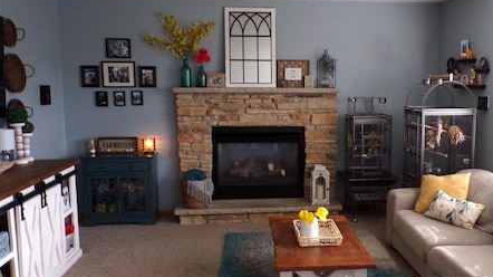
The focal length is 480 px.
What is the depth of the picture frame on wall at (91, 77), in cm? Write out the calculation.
Endpoints: (90, 65), (90, 87)
True span: about 24.7 cm
Apparent span = 87 - 65 = 22 px
Distance from the camera = focal length * true span / apparent span = 480 * 24.7 / 22 = 538.9 cm
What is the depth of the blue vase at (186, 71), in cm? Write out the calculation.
Endpoints: (186, 58), (186, 87)
True span: about 32.4 cm
Apparent span = 87 - 58 = 29 px
Distance from the camera = focal length * true span / apparent span = 480 * 32.4 / 29 = 536.3 cm
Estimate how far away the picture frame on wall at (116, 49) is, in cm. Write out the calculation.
Endpoints: (105, 48), (131, 48)
True span: about 28.5 cm
Apparent span = 131 - 105 = 26 px
Distance from the camera = focal length * true span / apparent span = 480 * 28.5 / 26 = 526.2 cm
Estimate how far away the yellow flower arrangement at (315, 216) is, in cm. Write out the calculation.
Endpoints: (298, 218), (329, 212)
True span: about 22.1 cm
Apparent span = sqrt((329 - 298)^2 + (218 - 212)^2) = 32 px
Distance from the camera = focal length * true span / apparent span = 480 * 22.1 / 32 = 331.5 cm
